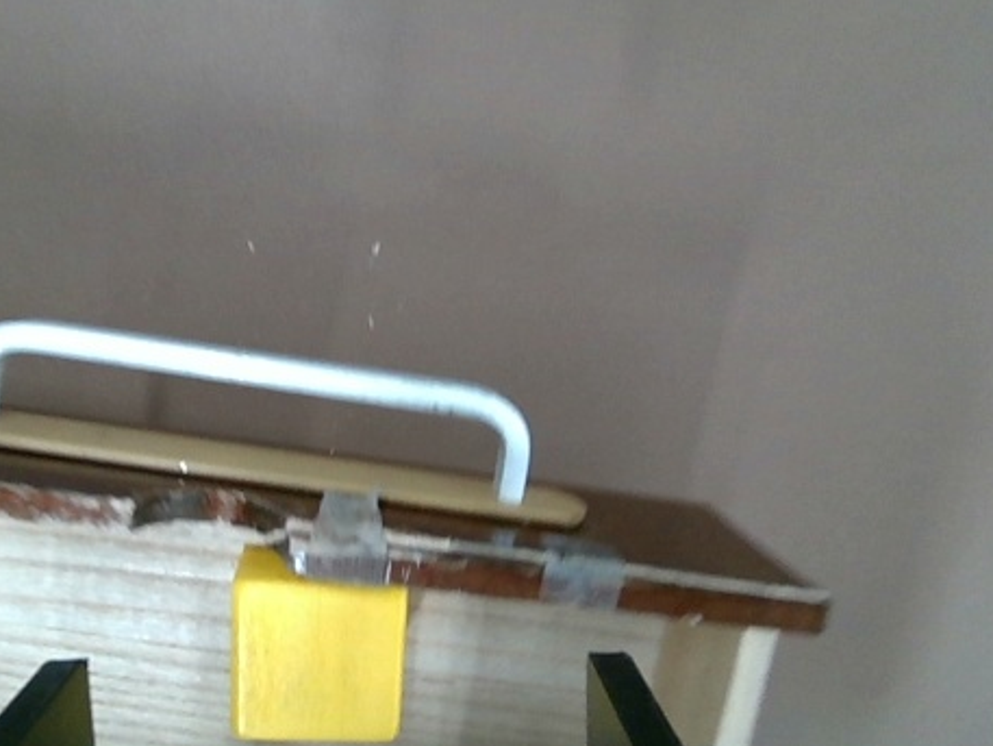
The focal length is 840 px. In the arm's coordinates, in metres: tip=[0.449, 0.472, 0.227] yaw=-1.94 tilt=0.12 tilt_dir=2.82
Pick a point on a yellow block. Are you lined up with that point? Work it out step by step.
Yellow block: at (316, 644)
Going straight down, the gripper lands at: (349, 574)
Error right in the image: about -0.010 m
Error up in the image: about -0.027 m
Image right, in the arm's axes = (cos(yaw), sin(yaw)) = (cos(-1.94), sin(-1.94)) = (-0.361, -0.933)
Image up, in the arm's axes = (-sin(yaw), cos(yaw)) = (0.933, -0.361)
Move = error right * image right + error up * image up = -0.010 * (-0.361, -0.933) + (-0.027) * (0.933, -0.361) = (-0.022, 0.019) m
Goal = tip + move = (0.449, 0.472) + (-0.022, 0.019) = (0.427, 0.491) m
Length of the move = sqrt((-0.022)^2 + 0.019^2) = 0.029 m
Lined up (within 0.02 m)? 0.029 >= 0.02, so no
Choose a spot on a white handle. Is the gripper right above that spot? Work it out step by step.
White handle: at (161, 355)
Going straight down, the gripper lands at: (349, 574)
Error right in the image: about -0.052 m
Error up in the image: about 0.045 m
Image right, in the arm's axes = (cos(yaw), sin(yaw)) = (cos(-1.94), sin(-1.94)) = (-0.361, -0.933)
Image up, in the arm's axes = (-sin(yaw), cos(yaw)) = (0.933, -0.361)
Move = error right * image right + error up * image up = -0.052 * (-0.361, -0.933) + 0.045 * (0.933, -0.361) = (0.061, 0.032) m
Goal = tip + move = (0.449, 0.472) + (0.061, 0.032) = (0.510, 0.504) m
Length of the move = sqrt(0.061^2 + 0.032^2) = 0.069 m
Lined up (within 0.02 m)? 0.069 >= 0.02, so no
